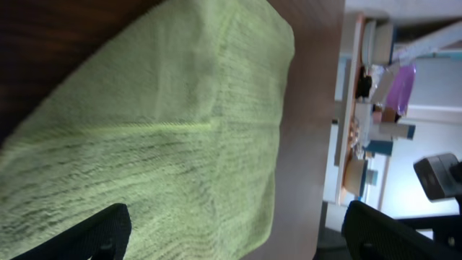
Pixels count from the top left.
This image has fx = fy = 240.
quick check: the cloth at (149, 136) left or right of the tool tip
Use a full sentence. -> From the hand's current position, the cloth is to the left.
Is the cloth still farther away than 4.6 cm along the line the tool tip is pointing? (yes/no) -> yes
